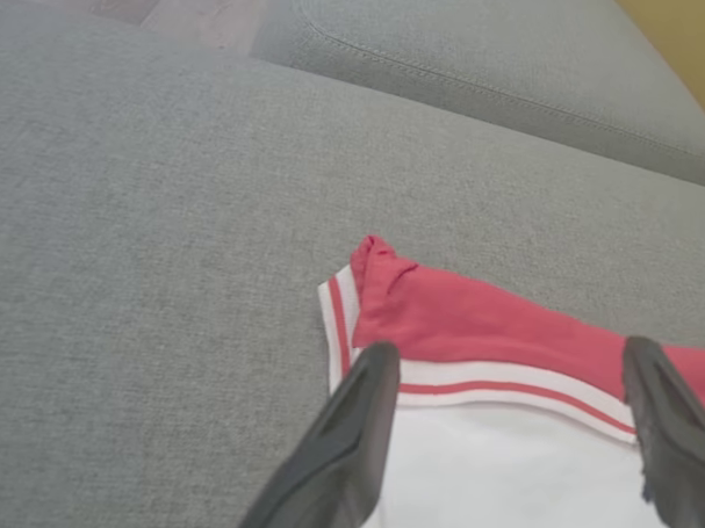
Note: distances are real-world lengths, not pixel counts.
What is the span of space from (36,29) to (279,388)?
284 millimetres

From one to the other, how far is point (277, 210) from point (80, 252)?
77mm

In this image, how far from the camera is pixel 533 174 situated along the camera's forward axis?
360 mm

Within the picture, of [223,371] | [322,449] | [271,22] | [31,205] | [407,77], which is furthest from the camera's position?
[271,22]

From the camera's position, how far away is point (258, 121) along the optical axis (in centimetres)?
33.4

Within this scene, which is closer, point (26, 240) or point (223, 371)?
point (223, 371)

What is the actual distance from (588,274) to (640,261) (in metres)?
0.048

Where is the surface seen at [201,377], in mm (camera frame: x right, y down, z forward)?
(-49, 38, 204)

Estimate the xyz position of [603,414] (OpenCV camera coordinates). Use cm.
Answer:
(9.0, 5.5, 19.1)

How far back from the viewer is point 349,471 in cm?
7.9

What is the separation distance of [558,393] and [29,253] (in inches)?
7.70

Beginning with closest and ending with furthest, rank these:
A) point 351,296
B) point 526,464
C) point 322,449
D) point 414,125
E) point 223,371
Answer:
point 322,449, point 526,464, point 223,371, point 351,296, point 414,125

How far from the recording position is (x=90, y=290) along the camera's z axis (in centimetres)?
22.5

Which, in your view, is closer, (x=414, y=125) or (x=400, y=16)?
(x=414, y=125)

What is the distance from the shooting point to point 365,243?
0.798 ft

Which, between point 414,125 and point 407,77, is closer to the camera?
point 414,125

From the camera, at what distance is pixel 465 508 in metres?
0.170

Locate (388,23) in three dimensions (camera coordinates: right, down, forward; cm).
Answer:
(3.7, -23.5, 58.1)

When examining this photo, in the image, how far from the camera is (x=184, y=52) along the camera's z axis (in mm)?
392

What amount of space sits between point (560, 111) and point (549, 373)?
0.451 m

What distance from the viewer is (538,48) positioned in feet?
2.029

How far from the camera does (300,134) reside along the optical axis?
1.092 ft

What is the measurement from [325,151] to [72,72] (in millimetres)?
132
